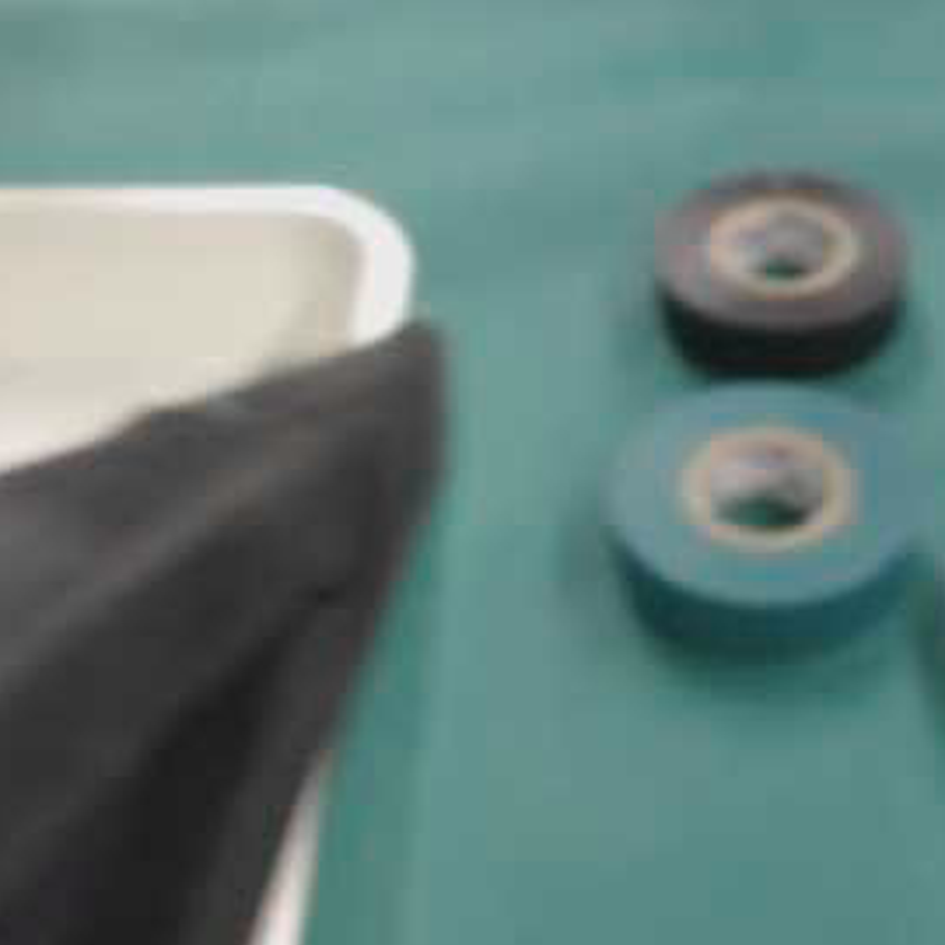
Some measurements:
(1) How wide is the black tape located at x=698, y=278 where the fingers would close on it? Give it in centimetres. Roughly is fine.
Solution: ~6 cm
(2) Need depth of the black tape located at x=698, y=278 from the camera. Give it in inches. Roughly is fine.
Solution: ~22 in
